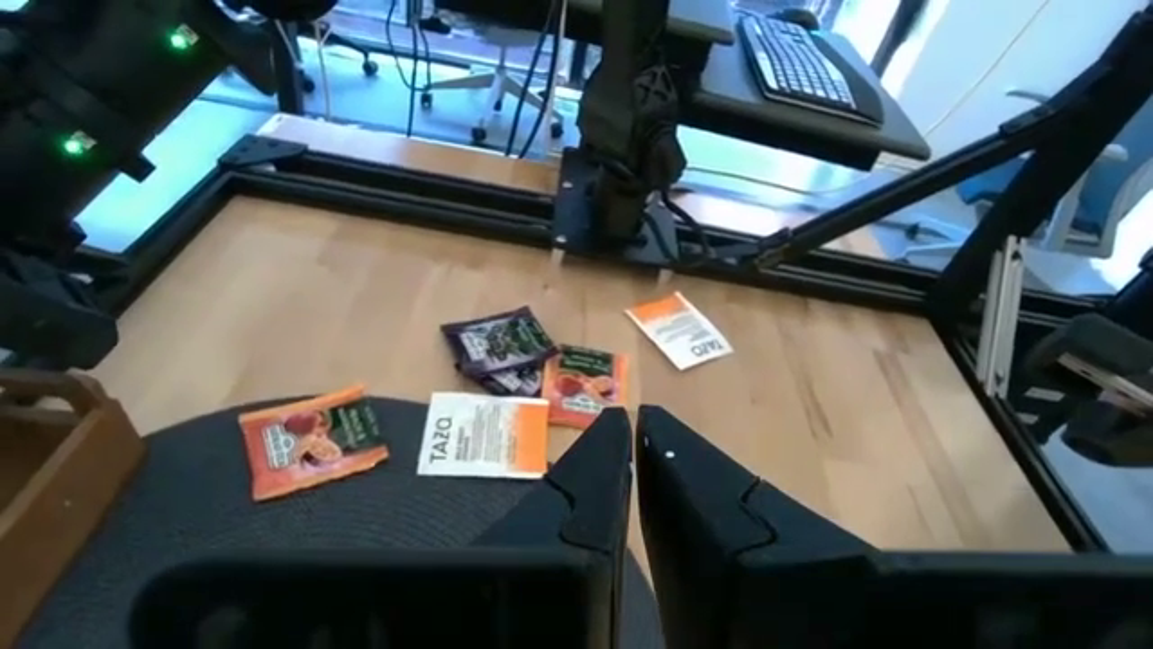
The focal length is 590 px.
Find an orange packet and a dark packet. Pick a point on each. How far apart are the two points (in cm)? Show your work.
Orange packet: pixel (314, 440), depth ≈ 36.5 cm
Dark packet: pixel (498, 343), depth ≈ 45.5 cm
Gap across the image ≈ 11.9 cm
Depth gap = 45.5 − 36.5 = 9.0 cm
Total distance = √(gap across the image² + depth gap²) = √(11.9² + 9.0²) = 14.9 cm
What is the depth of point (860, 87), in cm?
90.6
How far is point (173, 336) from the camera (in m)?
0.411
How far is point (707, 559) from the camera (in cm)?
6.8
